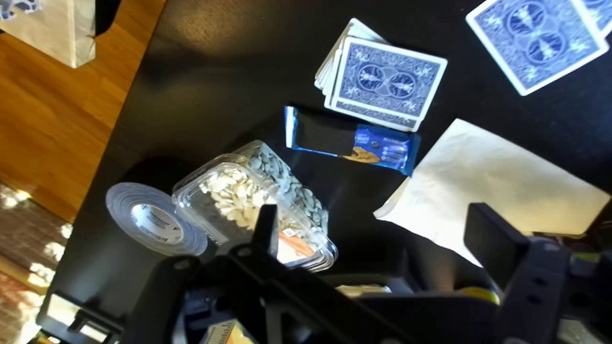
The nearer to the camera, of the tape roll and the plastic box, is the plastic box.
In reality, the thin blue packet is 4 centimetres wide.
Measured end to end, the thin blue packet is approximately 14 centimetres.
